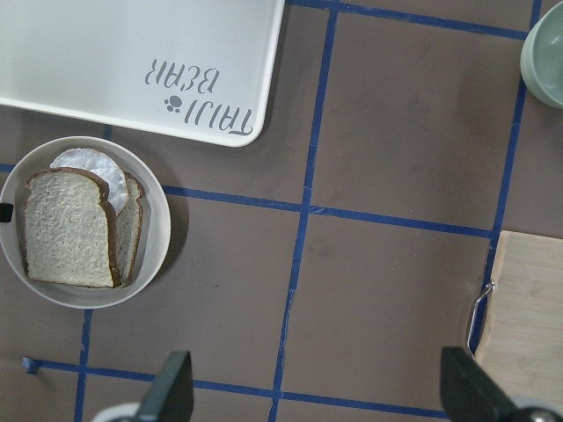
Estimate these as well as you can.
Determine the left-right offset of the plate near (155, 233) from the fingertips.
16.7 centimetres to the left

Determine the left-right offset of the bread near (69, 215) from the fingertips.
24.9 centimetres to the left

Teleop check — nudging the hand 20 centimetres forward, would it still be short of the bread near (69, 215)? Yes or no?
Yes

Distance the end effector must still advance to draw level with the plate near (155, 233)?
About 33.2 centimetres

